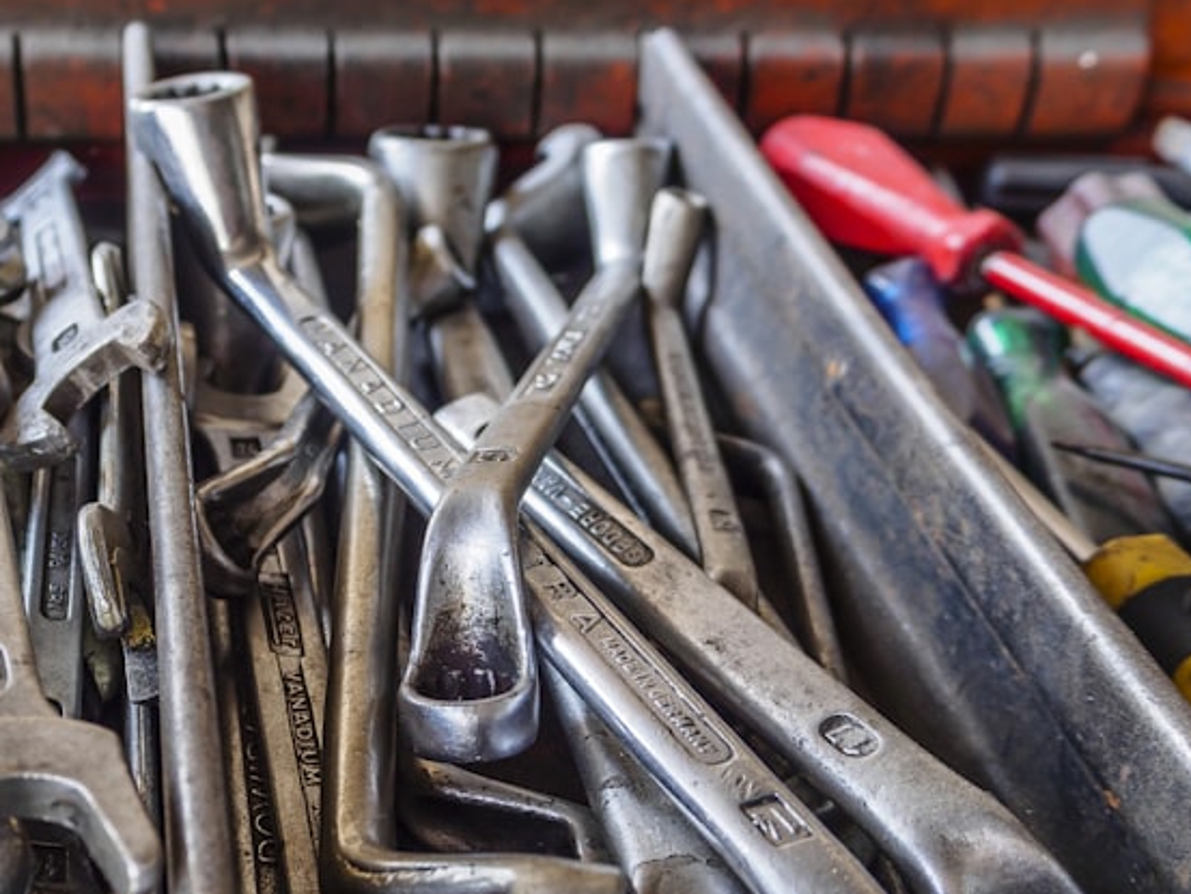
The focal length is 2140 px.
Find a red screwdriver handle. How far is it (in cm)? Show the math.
Pixel: (879, 197)
Opposite edges: (765, 132), (1015, 248)
Size in pixels = sqrt((1015 - 765)^2 + (248 - 132)^2) = 276 px
Actual size ≈ 6.0 cm
Distance from the camera = focal length * actual size / size in pixels = 2140 * 6.0 / 276 = 46.5 cm
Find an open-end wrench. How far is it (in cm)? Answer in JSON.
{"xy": [192, 774], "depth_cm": 28.7}
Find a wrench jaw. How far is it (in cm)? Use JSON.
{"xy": [3, 795], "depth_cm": 28.6}
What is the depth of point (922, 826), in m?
0.312
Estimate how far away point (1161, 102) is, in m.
0.514
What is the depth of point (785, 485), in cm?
40.9
